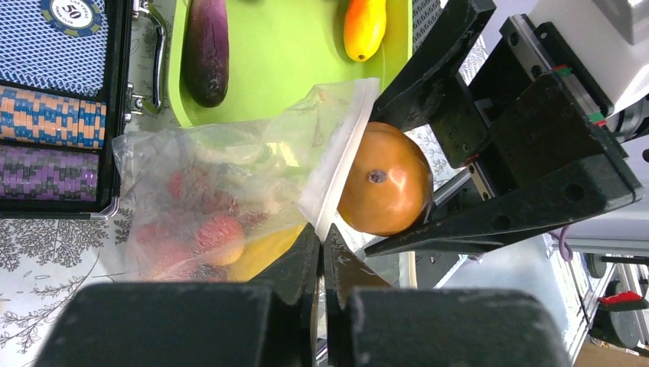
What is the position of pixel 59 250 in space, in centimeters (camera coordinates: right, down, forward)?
(-22.5, 5.3, 27.4)

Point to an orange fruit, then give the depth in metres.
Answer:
[364,27], 0.435 metres

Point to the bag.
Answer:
[214,207]

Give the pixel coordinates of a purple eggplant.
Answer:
[205,49]

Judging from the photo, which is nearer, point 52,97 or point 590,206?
point 590,206

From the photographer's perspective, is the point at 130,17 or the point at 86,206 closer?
the point at 86,206

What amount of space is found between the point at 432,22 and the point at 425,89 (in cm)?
48.0

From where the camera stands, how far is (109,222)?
296 mm

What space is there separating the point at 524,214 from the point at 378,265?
32.7 centimetres

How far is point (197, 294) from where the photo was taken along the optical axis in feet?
0.110

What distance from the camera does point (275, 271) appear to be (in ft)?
0.290

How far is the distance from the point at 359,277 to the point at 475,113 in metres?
0.141

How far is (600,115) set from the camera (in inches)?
5.12

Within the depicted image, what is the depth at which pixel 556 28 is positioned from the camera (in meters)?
0.142

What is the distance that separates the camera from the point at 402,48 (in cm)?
44.2

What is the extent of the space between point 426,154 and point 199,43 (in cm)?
39.1

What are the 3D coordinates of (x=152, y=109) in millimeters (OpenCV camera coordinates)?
(-163, -73, 307)

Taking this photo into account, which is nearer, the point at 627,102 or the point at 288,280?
the point at 288,280

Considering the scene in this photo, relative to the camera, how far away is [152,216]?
0.923 ft

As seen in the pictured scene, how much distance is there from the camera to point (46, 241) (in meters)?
0.270
